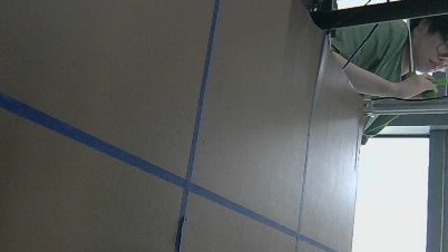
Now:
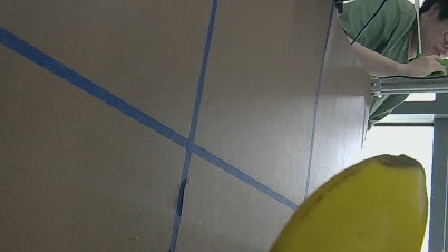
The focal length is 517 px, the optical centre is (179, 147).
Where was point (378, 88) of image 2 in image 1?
[370, 109]
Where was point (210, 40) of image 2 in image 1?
[204, 85]
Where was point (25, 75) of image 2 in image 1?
[36, 139]
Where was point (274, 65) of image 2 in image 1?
[267, 99]
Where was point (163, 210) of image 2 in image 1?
[162, 247]
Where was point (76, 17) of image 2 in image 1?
[81, 81]
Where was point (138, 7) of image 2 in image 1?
[138, 64]
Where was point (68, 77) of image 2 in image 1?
[74, 136]
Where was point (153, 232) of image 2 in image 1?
out of view
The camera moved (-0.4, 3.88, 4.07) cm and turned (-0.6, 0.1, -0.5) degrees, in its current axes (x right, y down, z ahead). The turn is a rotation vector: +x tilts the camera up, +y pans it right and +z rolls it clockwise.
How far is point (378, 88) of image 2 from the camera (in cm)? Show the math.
In image 1: (370, 109)
Lens distortion: small
Without the rotation = (370, 109) rotated by (0.6, -0.1, 0.5) degrees = (369, 105)
Parallax in y = 105 - 88 = 17 px
Pixels from centre = 105 - 147 = -42 px
Depth = (focal length × move down - pixels from centre × move ahead) / parallax = (517 × 3.88 - (-42) × 4.07) / 17 = (2005.96 - (-170.94)) / 17 = 2176.9 / 17 = 128.1 cm
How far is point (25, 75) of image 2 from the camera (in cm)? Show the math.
In image 1: (36, 139)
Lens distortion: small
Without the rotation = (36, 139) rotated by (0.6, -0.1, 0.5) degrees = (35, 132)
Parallax in y = 132 - 75 = 57 px
Pixels from centre = 132 - 147 = -15 px
Depth = (focal length × move down - pixels from centre × move ahead) / parallax = (517 × 3.88 - (-15) × 4.07) / 57 = (2005.96 - (-61.05)) / 57 = 2067.01 / 57 = 36.3 cm
